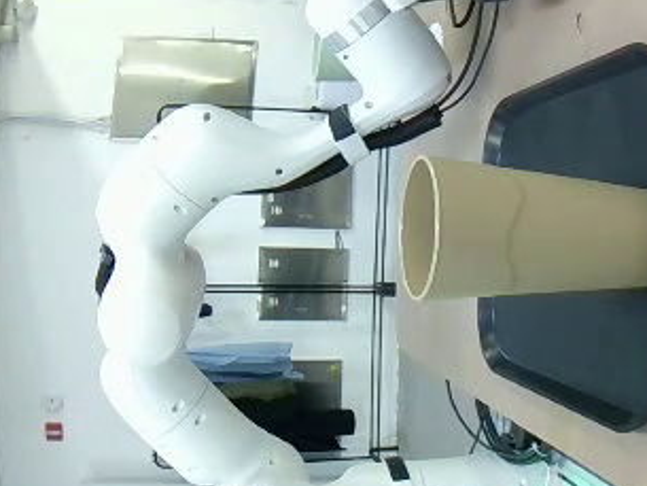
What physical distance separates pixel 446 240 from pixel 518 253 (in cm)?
4.6

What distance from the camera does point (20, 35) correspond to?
14.356 ft

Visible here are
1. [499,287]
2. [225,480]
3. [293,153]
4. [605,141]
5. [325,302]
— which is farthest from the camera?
[325,302]

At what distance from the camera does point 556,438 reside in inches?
23.62

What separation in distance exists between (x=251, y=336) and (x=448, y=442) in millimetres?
1352

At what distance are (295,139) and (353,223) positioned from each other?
3675 millimetres

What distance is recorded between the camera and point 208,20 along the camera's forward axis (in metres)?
4.514

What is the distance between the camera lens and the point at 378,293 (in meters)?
4.468

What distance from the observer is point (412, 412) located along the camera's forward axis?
4.156m

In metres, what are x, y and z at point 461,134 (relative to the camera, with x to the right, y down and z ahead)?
(0.157, -0.126, 0.880)

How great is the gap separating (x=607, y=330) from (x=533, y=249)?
13.8cm

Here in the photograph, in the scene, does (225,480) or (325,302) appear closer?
(225,480)

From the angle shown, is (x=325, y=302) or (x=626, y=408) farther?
(x=325, y=302)

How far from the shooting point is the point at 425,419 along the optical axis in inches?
154.34

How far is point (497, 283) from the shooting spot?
0.436 m

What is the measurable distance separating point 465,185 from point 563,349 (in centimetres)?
23.5

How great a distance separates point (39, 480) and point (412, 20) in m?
4.227

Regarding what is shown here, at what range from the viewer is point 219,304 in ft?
14.247

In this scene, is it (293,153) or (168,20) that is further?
(168,20)

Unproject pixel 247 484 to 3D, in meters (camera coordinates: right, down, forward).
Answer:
(-0.098, 0.287, 0.900)

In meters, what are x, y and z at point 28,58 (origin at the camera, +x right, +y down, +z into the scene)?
(-1.799, -1.117, 4.372)

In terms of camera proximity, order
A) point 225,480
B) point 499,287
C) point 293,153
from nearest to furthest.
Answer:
1. point 499,287
2. point 293,153
3. point 225,480

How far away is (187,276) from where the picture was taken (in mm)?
845
